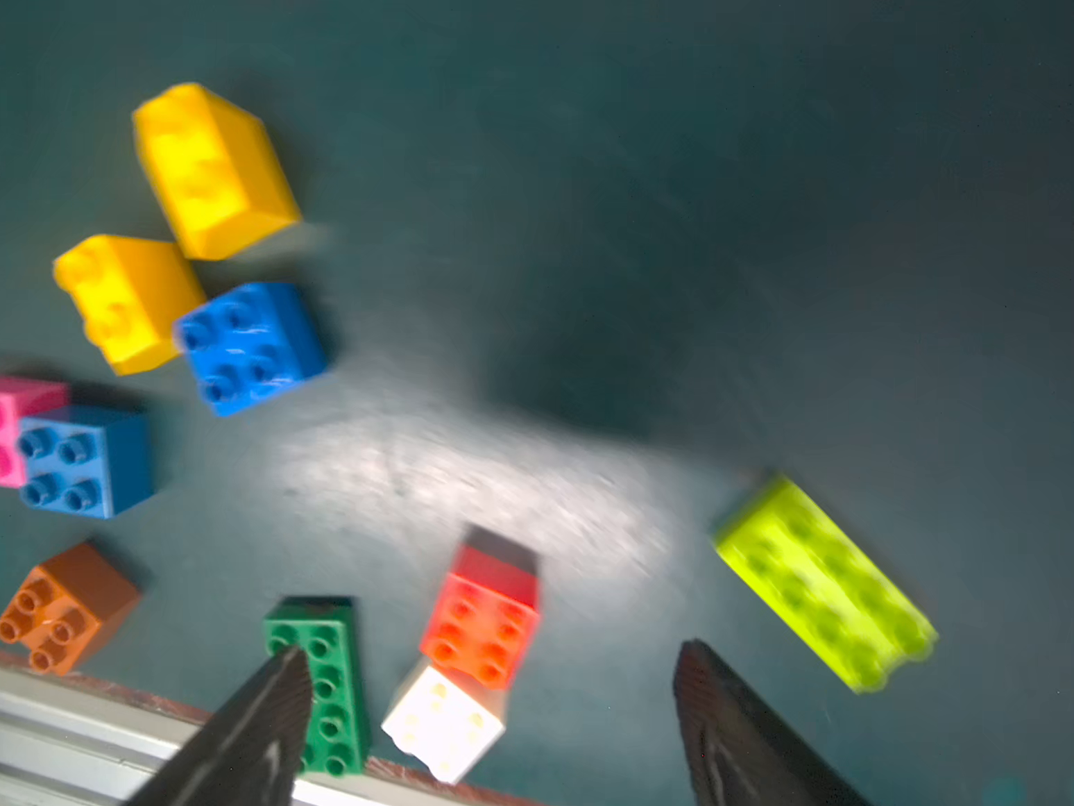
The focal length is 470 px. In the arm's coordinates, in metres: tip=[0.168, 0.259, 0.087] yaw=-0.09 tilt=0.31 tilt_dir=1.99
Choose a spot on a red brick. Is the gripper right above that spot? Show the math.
Red brick: pixel (483, 623)
Going straight down, the gripper lands at: (511, 519)
Gap right in the image ≈ -0.007 m
Gap up in the image ≈ -0.028 m
Image right, in the arm's axes = (cos(yaw), sin(yaw)) = (cos(-0.09), sin(-0.09)) = (0.996, -0.090)
Image up, in the arm's axes = (-sin(yaw), cos(yaw)) = (0.090, 0.996)
Move = gap right * image right + gap up * image up = -0.007 * (0.996, -0.090) + (-0.028) * (0.090, 0.996) = (-0.009, -0.027) m
Goal = tip + move = (0.168, 0.259) + (-0.009, -0.027) = (0.159, 0.232) m
Length of the move = sqrt((-0.009)^2 + (-0.027)^2) = 0.028 m
Lined up (within 0.02 m)? 0.028 >= 0.02, so no
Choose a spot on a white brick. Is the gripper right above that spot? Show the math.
White brick: pixel (445, 723)
Going straight down, the gripper lands at: (511, 519)
Gap right in the image ≈ -0.020 m
Gap up in the image ≈ -0.068 m
Image right, in the arm's axes = (cos(yaw), sin(yaw)) = (cos(-0.09), sin(-0.09)) = (0.996, -0.090)
Image up, in the arm's axes = (-sin(yaw), cos(yaw)) = (0.090, 0.996)
Move = gap right * image right + gap up * image up = -0.020 * (0.996, -0.090) + (-0.068) * (0.090, 0.996) = (-0.026, -0.066) m
Goal = tip + move = (0.168, 0.259) + (-0.026, -0.066) = (0.142, 0.193) m
Length of the move = sqrt((-0.026)^2 + (-0.066)^2) = 0.071 m
Lined up (within 0.02 m)? 0.071 >= 0.02, so no
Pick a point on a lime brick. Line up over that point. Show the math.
Lime brick: pixel (823, 584)
Going straight down, the gripper lands at: (511, 519)
Gap right in the image ≈ 0.100 m
Gap up in the image ≈ -0.010 m
Image right, in the arm's axes = (cos(yaw), sin(yaw)) = (cos(-0.09), sin(-0.09)) = (0.996, -0.090)
Image up, in the arm's axes = (-sin(yaw), cos(yaw)) = (0.090, 0.996)
Move = gap right * image right + gap up * image up = 0.100 * (0.996, -0.090) + (-0.010) * (0.090, 0.996) = (0.099, -0.019) m
Goal = tip + move = (0.168, 0.259) + (0.099, -0.019) = (0.267, 0.240) m
Length of the move = sqrt(0.099^2 + (-0.019)^2) = 0.101 m
Lined up before moving (within 0.02 m)? 0.101 >= 0.02, so no
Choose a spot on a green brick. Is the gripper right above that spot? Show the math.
Green brick: pixel (327, 692)
Going straight down, the gripper lands at: (511, 519)
Gap right in the image ≈ -0.069 m
Gap up in the image ≈ -0.068 m
Image right, in the arm's axes = (cos(yaw), sin(yaw)) = (cos(-0.09), sin(-0.09)) = (0.996, -0.090)
Image up, in the arm's axes = (-sin(yaw), cos(yaw)) = (0.090, 0.996)
Move = gap right * image right + gap up * image up = -0.069 * (0.996, -0.090) + (-0.068) * (0.090, 0.996) = (-0.075, -0.062) m
Goal = tip + move = (0.168, 0.259) + (-0.075, -0.062) = (0.093, 0.197) m
Length of the move = sqrt((-0.075)^2 + (-0.062)^2) = 0.097 m
Lined up (within 0.02 m)? 0.097 >= 0.02, so no
